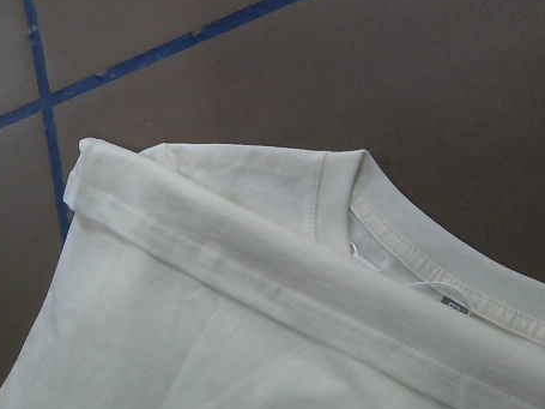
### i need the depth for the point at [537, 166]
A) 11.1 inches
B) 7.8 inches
A

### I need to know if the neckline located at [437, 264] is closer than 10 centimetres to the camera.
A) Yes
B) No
B

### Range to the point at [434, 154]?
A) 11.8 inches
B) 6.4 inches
A

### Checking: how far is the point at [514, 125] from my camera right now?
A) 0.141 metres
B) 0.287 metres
B

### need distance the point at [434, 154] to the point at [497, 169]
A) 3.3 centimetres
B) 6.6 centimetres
A

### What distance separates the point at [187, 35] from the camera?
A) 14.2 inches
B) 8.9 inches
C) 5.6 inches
A

